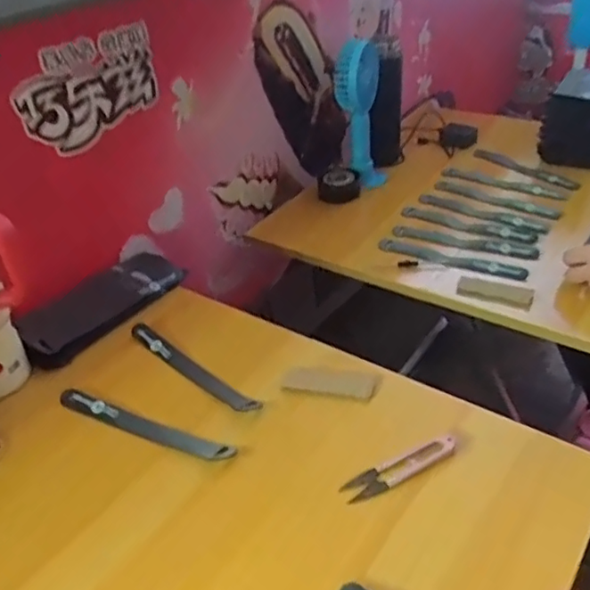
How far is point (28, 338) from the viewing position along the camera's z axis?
2.057 ft

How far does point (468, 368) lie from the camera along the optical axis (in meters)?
1.38

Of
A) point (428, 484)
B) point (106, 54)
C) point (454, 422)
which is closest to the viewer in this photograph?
point (428, 484)

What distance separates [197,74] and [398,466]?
21.22 inches

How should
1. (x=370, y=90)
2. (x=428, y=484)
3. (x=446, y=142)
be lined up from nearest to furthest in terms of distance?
(x=428, y=484) < (x=370, y=90) < (x=446, y=142)

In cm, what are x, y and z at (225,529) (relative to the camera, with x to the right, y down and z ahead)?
(-5.7, 19.2, 48.8)

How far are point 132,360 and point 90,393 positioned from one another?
0.178ft

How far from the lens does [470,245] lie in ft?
2.73

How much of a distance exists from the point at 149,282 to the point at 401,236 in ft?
1.18

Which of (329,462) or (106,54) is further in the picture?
(106,54)

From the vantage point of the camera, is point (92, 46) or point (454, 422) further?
point (92, 46)

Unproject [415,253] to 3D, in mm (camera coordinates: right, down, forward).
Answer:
(165, -57, 817)

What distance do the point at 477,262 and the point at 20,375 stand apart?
56.6cm

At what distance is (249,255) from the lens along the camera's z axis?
1.11m

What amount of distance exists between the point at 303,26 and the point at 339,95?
0.11m

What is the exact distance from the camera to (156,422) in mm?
559

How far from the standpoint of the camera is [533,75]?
1639mm

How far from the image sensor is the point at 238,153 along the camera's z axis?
33.97 inches

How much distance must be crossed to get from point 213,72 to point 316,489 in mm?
540

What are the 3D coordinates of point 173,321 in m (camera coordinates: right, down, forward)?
(-0.135, 0.029, 0.664)

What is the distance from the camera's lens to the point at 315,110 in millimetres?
970

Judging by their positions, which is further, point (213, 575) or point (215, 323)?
point (215, 323)

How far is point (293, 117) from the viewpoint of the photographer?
0.96 meters
